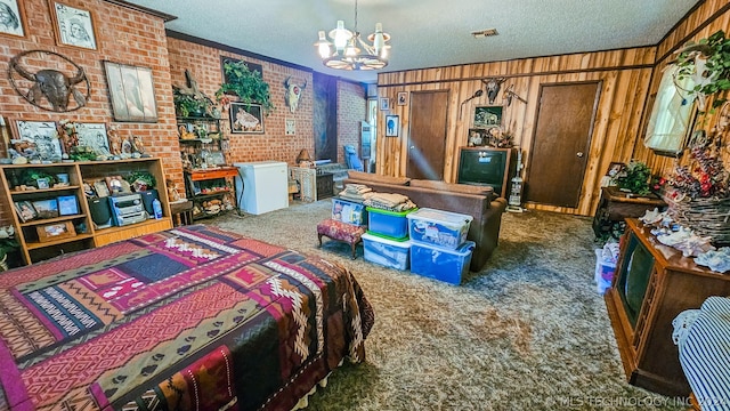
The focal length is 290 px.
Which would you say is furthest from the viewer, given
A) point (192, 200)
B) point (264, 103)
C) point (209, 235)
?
point (264, 103)

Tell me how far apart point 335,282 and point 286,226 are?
281 cm

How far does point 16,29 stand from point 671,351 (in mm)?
5190

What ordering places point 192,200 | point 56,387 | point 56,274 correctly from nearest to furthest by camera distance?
point 56,387 → point 56,274 → point 192,200

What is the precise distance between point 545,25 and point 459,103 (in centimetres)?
217

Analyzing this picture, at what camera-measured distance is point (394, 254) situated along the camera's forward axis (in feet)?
9.33

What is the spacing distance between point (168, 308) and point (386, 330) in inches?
53.1

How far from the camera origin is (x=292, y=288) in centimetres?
127

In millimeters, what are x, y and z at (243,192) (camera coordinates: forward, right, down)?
(4734, -1997, -216)

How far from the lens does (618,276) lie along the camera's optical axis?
89.0 inches

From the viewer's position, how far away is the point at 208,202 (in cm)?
438

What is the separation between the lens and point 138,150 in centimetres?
327

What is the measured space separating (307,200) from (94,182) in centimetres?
307

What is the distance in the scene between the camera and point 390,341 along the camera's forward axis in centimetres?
188

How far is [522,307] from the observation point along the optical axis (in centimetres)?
225

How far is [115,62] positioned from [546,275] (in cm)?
490

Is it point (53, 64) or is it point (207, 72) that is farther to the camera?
point (207, 72)

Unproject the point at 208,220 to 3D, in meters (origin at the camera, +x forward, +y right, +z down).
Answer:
(4.30, -2.34, 0.23)

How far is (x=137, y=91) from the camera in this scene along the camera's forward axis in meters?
3.24

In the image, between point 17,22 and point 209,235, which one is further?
point 17,22

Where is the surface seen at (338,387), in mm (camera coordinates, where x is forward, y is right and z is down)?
(1547, -144, 977)

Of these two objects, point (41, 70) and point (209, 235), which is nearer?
point (209, 235)

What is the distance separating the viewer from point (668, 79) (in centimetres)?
269
